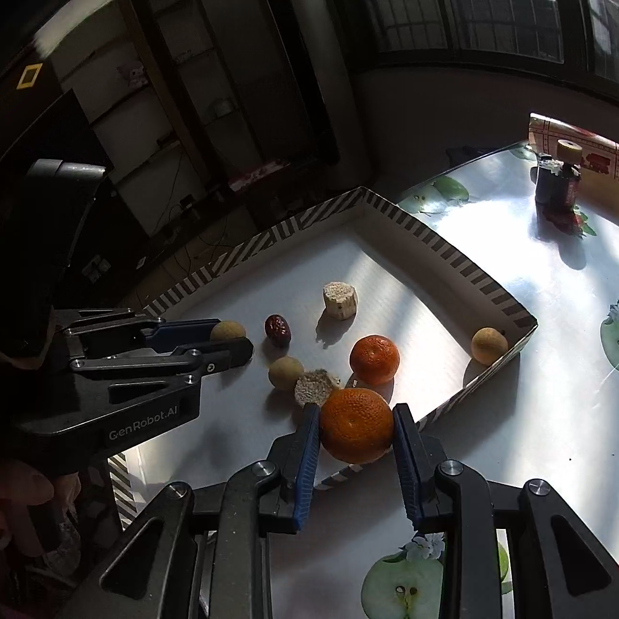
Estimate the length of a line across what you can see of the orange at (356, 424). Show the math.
Real size ≈ 3.0 cm
Opposite edges: (356, 388), (356, 464)
Size in pixels = 464 - 388 = 76 px
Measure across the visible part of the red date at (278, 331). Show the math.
Real size ≈ 2.8 cm
Opposite edges: (270, 315), (285, 346)
Size in pixels = √((285 - 270)² + (346 - 315)²) = 34 px
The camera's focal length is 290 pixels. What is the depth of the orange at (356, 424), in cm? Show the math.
Distance = focal length × real size / size in pixels = 290 × 3.0 / 76 = 11.4 cm
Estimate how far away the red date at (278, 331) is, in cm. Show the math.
Distance = focal length × real size / size in pixels = 290 × 2.8 / 34 = 23.9 cm
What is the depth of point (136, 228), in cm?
143.3
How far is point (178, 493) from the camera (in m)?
0.060
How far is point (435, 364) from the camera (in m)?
0.205
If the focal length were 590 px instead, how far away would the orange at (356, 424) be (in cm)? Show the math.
Distance = focal length × real size / size in pixels = 590 × 3.0 / 76 = 23.3 cm
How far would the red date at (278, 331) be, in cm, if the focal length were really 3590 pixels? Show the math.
Distance = focal length × real size / size in pixels = 3590 × 2.8 / 34 = 295.6 cm
